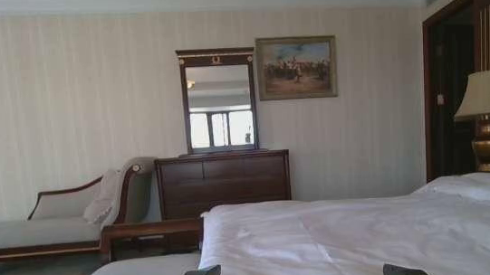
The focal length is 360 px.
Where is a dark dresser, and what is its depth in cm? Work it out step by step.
Pixel: (200, 181)
Edges: (159, 188), (289, 178)
Size in the image = √((289 − 159)² + (188 − 178)²) = 130 px
Actual size ≈ 112.7 cm
Depth = focal length × actual size ÷ size in the image = 360 × 112.7 ÷ 130 = 312.1 cm
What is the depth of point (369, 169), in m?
3.783
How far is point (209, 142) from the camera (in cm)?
349.3
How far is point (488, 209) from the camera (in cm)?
118.1
